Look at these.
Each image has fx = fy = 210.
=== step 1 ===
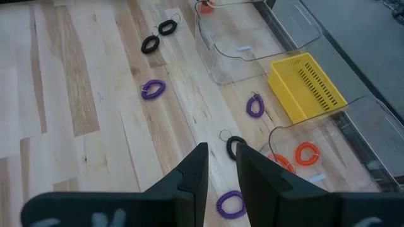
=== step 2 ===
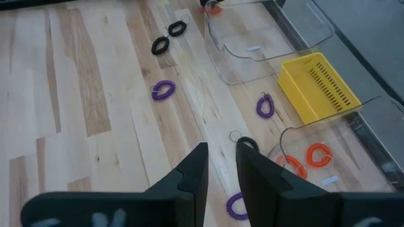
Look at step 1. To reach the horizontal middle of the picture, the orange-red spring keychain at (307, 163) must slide left.
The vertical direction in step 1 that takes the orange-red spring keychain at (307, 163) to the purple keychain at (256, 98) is up.
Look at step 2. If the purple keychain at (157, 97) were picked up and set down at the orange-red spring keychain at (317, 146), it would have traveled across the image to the right.
